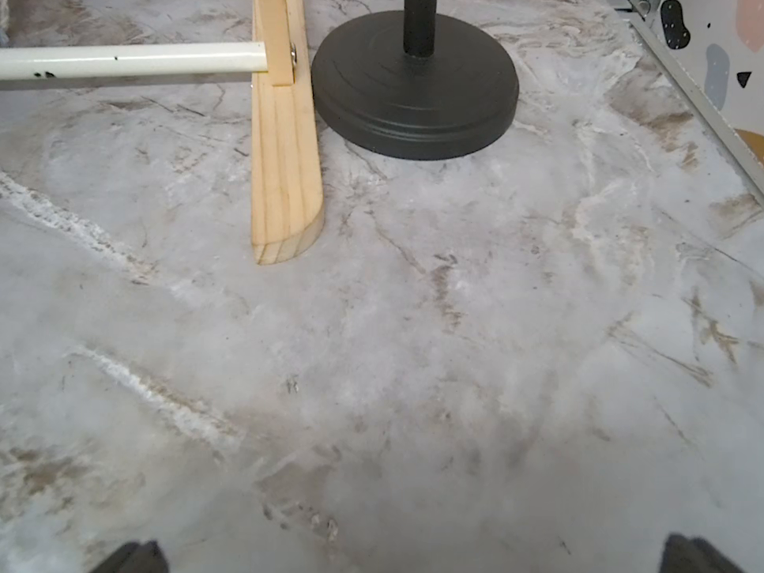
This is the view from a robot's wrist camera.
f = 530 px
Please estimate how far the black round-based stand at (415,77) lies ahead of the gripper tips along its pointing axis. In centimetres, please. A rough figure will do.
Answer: Roughly 21 centimetres.
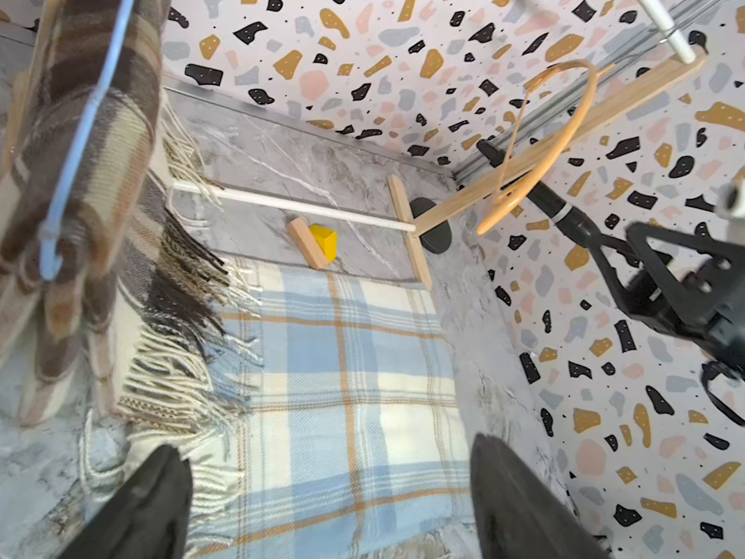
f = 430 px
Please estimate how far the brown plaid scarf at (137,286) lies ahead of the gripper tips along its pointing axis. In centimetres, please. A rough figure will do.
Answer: Roughly 25 centimetres.
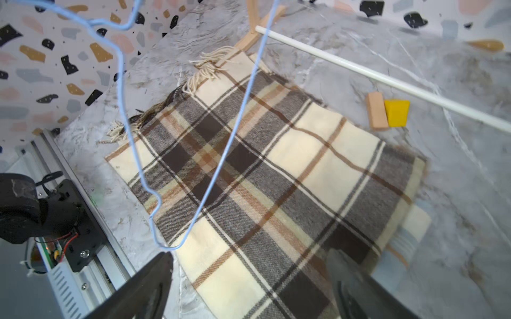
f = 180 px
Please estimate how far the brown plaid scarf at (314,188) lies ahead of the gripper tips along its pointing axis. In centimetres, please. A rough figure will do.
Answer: Roughly 17 centimetres.
